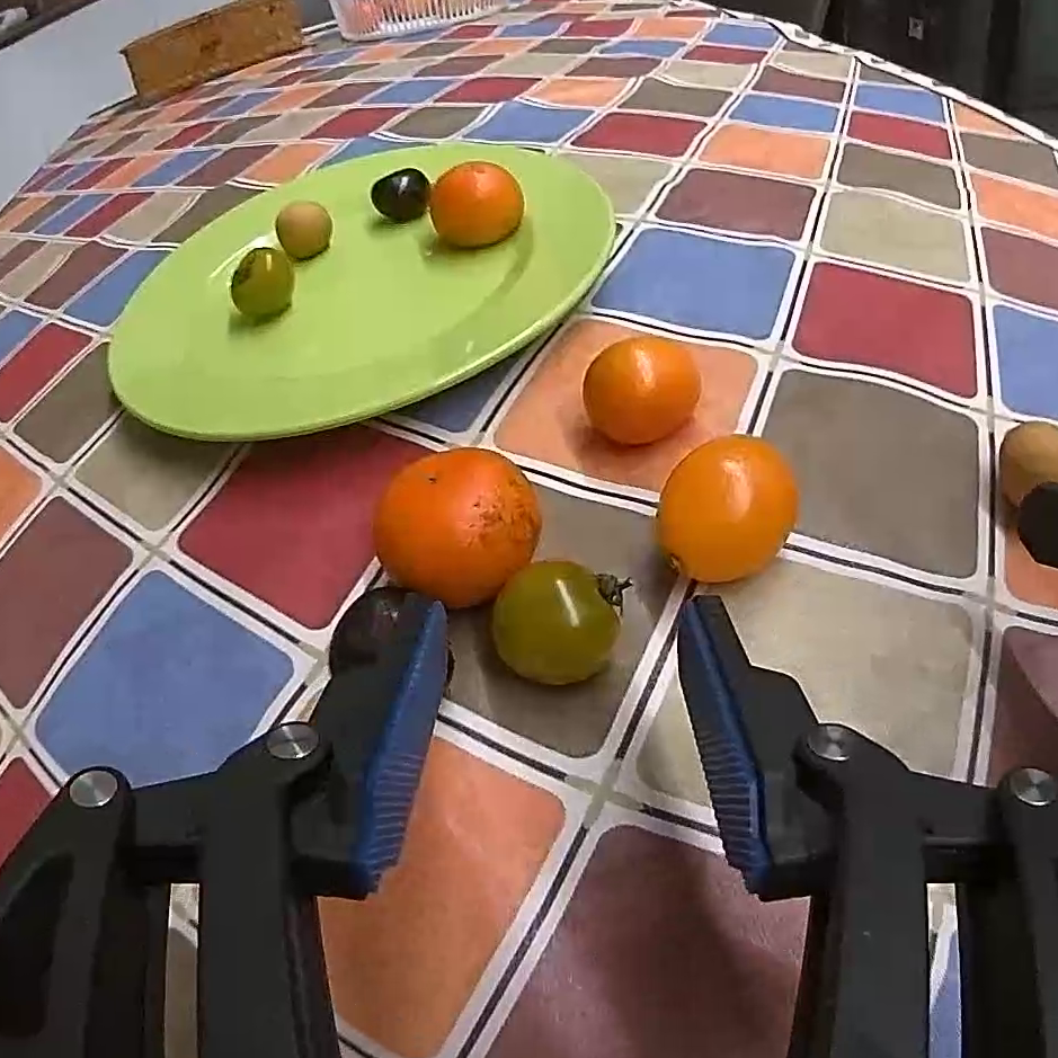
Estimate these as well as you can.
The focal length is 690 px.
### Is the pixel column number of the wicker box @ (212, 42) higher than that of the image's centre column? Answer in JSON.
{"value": "no"}

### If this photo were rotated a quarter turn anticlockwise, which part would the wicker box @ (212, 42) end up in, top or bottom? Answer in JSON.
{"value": "bottom"}

